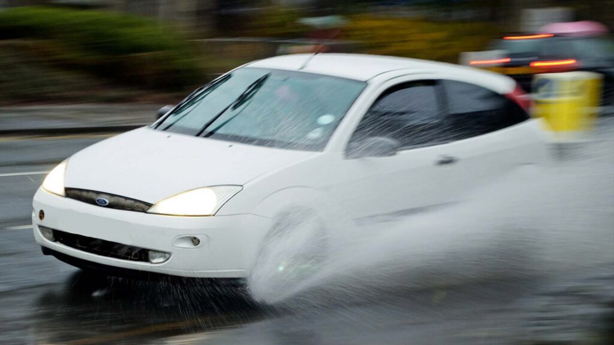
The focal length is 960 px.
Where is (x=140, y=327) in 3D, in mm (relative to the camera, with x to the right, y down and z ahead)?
(-906, 848, 5211)

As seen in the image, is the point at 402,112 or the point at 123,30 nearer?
the point at 402,112

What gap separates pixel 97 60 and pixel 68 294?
13.7 meters

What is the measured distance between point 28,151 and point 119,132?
2696 mm

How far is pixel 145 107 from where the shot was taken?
1792 cm

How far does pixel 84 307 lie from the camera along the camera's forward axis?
5.55 m

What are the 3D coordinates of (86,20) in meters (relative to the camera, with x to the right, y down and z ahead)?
(-4.41, -3.03, 19.08)

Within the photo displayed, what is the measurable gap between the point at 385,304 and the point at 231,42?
16756 mm

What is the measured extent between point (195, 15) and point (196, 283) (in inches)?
725

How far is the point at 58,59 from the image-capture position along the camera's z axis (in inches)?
723

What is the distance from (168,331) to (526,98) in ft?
12.9

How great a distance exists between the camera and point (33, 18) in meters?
18.7

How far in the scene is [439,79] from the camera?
267 inches

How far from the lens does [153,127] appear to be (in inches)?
269

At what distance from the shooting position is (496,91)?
7133 mm

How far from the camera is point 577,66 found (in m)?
16.2

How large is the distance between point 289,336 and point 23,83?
13.7 m

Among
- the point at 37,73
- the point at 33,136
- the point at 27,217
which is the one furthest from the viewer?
the point at 37,73

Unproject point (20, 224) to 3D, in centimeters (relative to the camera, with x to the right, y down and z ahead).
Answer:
(-232, 42, 775)

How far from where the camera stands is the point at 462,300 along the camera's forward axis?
19.3 ft

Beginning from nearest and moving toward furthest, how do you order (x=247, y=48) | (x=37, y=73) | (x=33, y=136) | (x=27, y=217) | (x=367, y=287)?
(x=367, y=287)
(x=27, y=217)
(x=33, y=136)
(x=37, y=73)
(x=247, y=48)

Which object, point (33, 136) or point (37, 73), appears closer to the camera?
point (33, 136)
